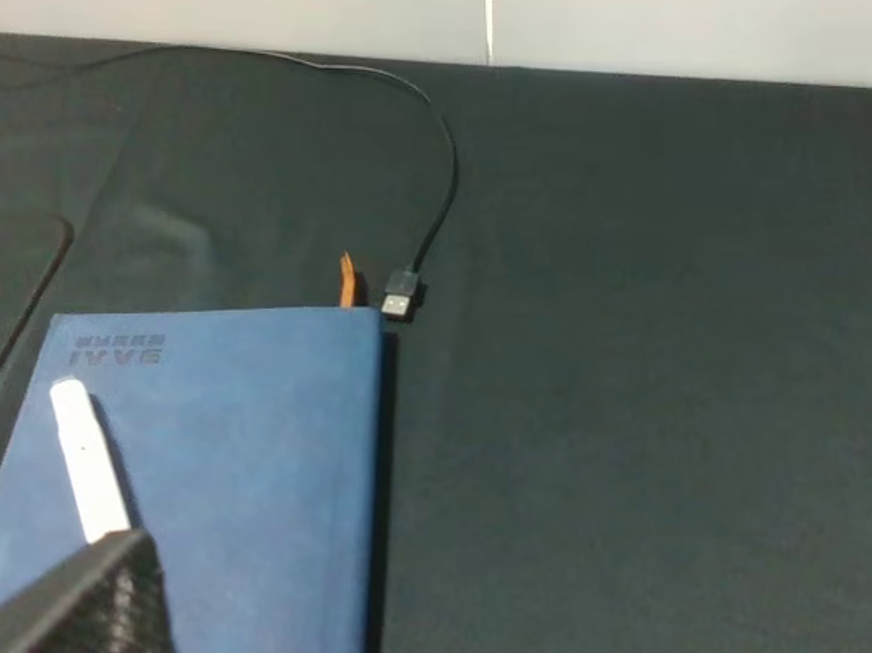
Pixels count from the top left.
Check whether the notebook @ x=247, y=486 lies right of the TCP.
Nope

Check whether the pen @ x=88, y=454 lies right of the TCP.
Nope

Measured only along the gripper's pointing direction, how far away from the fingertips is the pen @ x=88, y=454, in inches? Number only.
9.8

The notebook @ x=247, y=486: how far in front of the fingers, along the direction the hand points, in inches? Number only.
9.3

